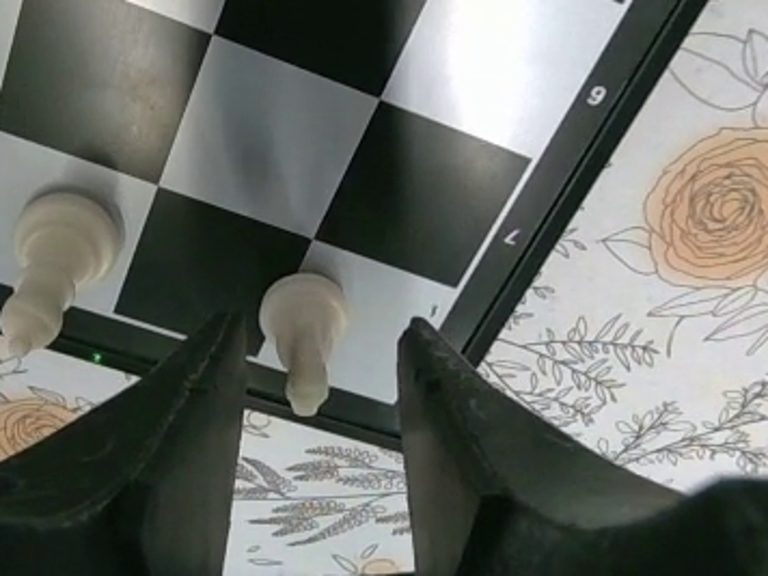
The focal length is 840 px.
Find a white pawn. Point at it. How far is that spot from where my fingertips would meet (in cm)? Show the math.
Where the fingertips would meet: at (318, 332), depth ≈ 14.9 cm
White pawn: at (305, 324), depth ≈ 16.3 cm
Ahead = object depth - fingertip depth = 16.3 - 14.9 = 1.4 cm
Right of the fingertips ≈ -0.3 cm
Down from the fingertips ≈ 0.0 cm
Total distance = sqrt(ahead^2 + right^2 + down^2) = sqrt(1.4^2 + (-0.3)^2 + 0.0^2) = 1.4 cm
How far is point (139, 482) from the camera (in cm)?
7.5
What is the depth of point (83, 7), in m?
0.141
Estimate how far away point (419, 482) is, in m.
0.125
